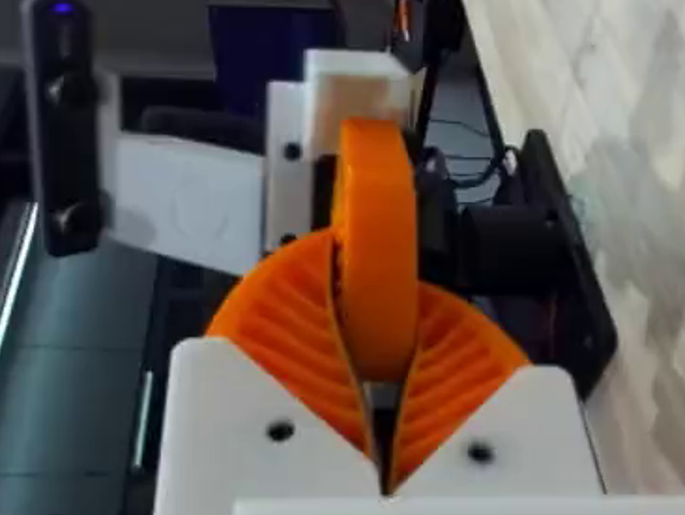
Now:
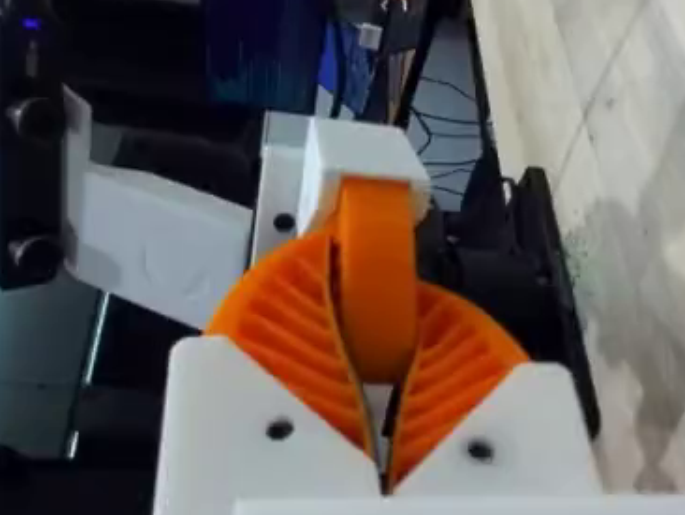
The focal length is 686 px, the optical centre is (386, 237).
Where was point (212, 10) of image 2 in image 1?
[228, 75]
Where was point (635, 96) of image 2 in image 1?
[614, 35]
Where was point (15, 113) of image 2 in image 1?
[53, 89]
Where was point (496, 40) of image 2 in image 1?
[490, 37]
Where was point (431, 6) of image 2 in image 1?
[430, 28]
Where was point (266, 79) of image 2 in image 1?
hidden
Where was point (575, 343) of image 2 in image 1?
[590, 278]
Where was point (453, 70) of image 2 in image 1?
[461, 110]
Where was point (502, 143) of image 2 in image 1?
[505, 126]
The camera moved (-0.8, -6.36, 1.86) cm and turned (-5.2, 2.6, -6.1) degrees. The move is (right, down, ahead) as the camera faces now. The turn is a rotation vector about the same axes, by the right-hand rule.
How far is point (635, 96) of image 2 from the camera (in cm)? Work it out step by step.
Match in image 1: (614, 35)
Lens distortion: small
Corrected for the turn = (614, 35) rotated by (5.2, -2.6, 6.1) degrees = (610, -7)
Shift in y = -7 - 96 = -103 px
Pixels from centre = -7 - 237 = -244 px
Depth = (focal length * move down - pixels from centre * move ahead) / shift = (686 * (-6.36) - (-244) * 1.86) / (-103) = (-4362.96 - (-453.84)) / (-103) = -3909.12 / (-103) = 38.0 cm
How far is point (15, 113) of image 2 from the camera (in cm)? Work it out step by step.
Match in image 1: (53, 89)
Lens distortion: small
Corrected for the turn = (53, 89) rotated by (5.2, -2.6, 6.1) degrees = (26, -20)
Shift in y = -20 - 113 = -133 px
Pixels from centre = -20 - 237 = -257 px
Depth = (focal length * move down - pixels from centre * move ahead) / shift = (686 * (-6.36) - (-257) * 1.86) / (-133) = (-4362.96 - (-478.02)) / (-133) = -3884.94 / (-133) = 29.2 cm
